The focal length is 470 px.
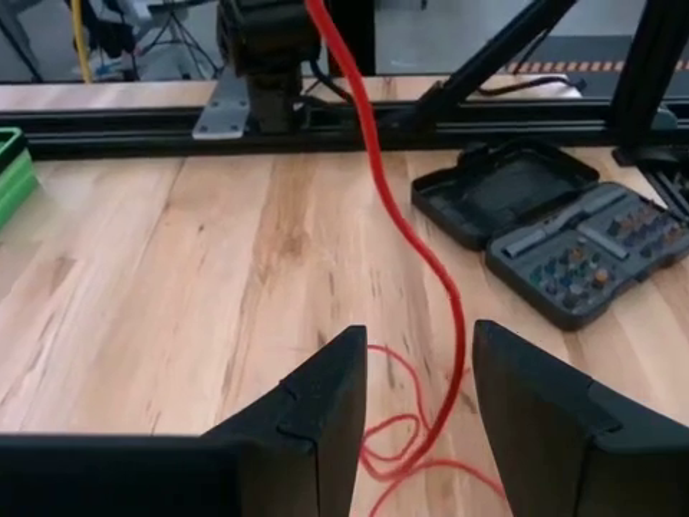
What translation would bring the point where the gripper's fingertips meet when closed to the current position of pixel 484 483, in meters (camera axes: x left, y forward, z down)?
(-0.055, 0.132, 0.100)

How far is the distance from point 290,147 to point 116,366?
26.4 centimetres

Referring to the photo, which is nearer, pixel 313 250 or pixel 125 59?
pixel 313 250

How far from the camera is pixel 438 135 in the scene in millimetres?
468

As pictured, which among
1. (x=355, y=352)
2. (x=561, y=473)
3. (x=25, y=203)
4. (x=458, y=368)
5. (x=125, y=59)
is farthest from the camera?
(x=125, y=59)

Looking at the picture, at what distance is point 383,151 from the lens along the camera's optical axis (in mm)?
478

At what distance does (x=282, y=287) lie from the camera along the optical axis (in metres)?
0.352

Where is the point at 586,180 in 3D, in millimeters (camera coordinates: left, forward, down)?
(-222, 409, -72)

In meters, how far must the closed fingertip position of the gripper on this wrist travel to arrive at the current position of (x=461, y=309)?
0.227

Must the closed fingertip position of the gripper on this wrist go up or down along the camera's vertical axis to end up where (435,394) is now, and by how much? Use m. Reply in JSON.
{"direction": "down", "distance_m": 0.063}

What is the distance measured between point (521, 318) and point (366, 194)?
0.181 meters

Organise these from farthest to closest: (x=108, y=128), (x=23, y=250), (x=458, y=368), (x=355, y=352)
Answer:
(x=108, y=128), (x=23, y=250), (x=458, y=368), (x=355, y=352)

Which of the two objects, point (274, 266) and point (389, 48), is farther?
point (389, 48)

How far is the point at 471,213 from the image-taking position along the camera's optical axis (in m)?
0.386

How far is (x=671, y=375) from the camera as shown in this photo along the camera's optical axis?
0.905 feet

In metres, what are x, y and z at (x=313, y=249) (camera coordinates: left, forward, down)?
(0.024, 0.380, -0.008)

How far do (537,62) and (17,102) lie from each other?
2.438 m

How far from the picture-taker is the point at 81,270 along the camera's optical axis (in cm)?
37.7

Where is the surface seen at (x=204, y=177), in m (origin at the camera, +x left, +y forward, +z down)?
(0.134, 0.461, -0.078)

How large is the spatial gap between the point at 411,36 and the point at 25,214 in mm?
2744

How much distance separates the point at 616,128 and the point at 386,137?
238mm

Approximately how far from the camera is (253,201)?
42.8 cm

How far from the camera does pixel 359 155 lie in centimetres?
47.4

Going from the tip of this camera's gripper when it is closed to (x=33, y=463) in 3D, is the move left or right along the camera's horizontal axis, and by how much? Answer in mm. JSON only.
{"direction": "left", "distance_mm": 42}

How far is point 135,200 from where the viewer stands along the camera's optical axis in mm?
439

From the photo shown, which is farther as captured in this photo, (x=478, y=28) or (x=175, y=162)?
(x=478, y=28)

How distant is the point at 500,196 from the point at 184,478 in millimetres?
403
